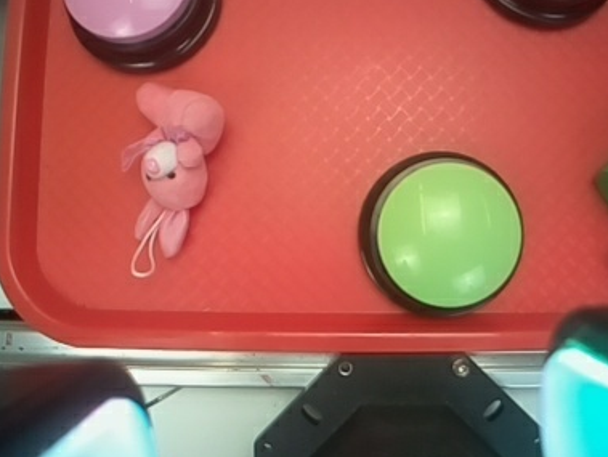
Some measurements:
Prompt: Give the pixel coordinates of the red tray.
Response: (352, 36)

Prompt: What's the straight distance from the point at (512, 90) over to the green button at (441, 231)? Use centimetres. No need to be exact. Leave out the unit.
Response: 10

